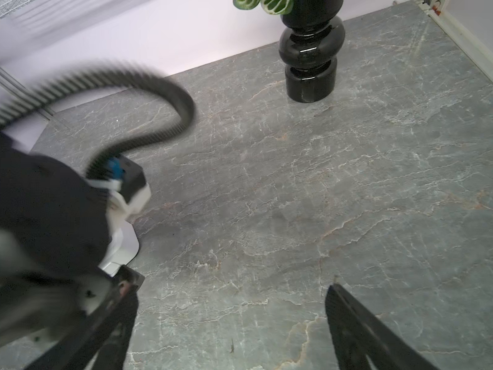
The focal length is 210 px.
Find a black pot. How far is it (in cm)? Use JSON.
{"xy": [312, 37], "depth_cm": 32.4}
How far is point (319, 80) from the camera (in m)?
0.373
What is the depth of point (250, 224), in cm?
32.1
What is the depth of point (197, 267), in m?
0.313
